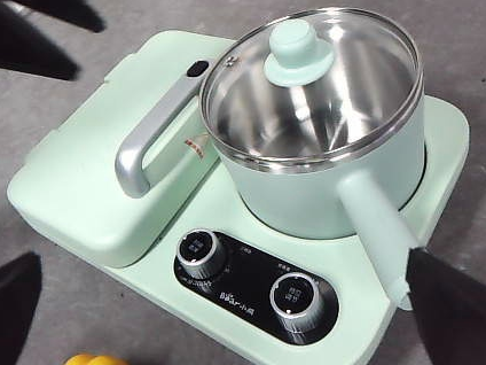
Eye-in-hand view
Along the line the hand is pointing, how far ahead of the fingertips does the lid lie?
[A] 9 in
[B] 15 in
A
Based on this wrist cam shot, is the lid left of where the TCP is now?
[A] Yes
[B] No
B
